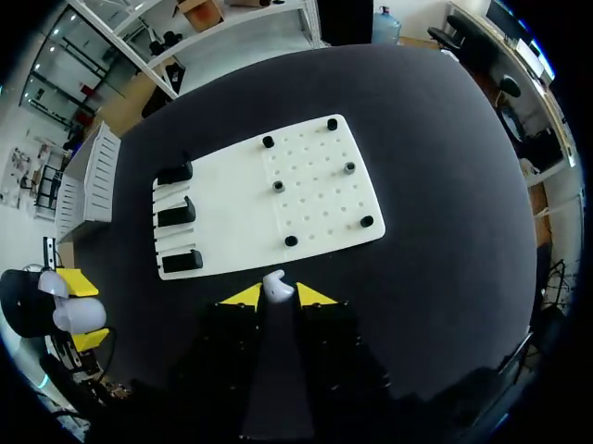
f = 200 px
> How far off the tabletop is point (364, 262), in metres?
0.000
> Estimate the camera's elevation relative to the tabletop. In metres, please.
0.212
